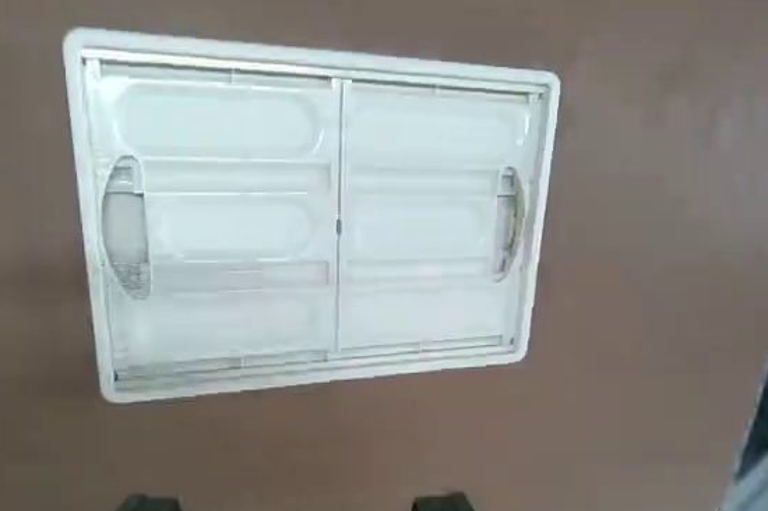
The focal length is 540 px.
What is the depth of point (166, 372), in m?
0.464
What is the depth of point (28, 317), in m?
0.442
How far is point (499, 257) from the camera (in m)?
0.535
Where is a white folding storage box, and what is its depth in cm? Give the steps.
Pixel: (306, 217)
Opposite edges: (81, 213), (537, 254)
Size in pixels = √((537 − 81)² + (254 − 213)²) = 458 px
Physical size ≈ 41.4 cm
Distance from the camera = focal length × physical size ÷ size in pixels = 540 × 41.4 ÷ 458 = 48.8 cm
